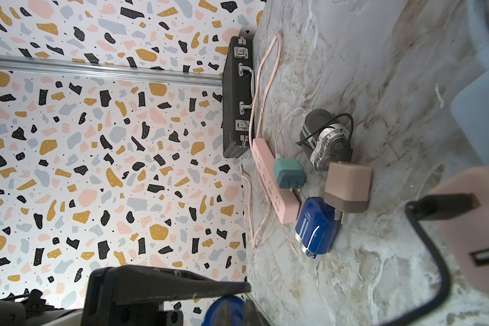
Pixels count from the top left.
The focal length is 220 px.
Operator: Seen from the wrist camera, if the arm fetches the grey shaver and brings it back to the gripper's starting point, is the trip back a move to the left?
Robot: Yes.
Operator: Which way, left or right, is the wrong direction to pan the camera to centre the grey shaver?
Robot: Left.
